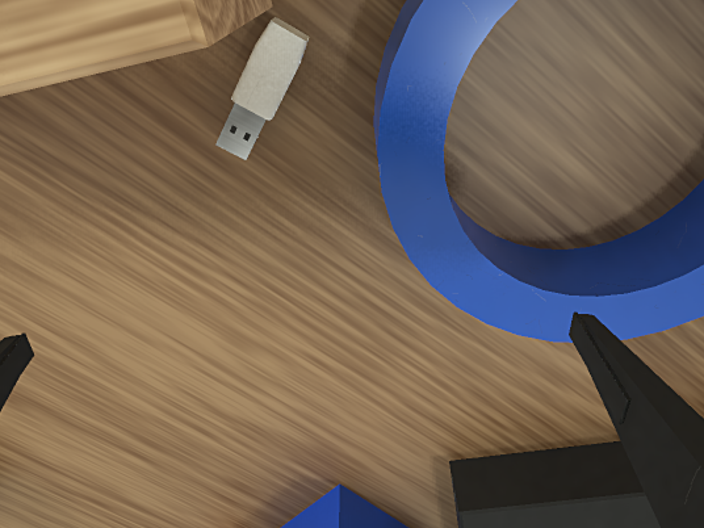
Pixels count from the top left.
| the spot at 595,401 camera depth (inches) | 7 |
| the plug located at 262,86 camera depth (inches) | 5 |
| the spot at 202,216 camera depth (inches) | 6 |
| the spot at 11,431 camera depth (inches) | 7 |
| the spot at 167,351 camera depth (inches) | 7 |
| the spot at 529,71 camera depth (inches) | 5 |
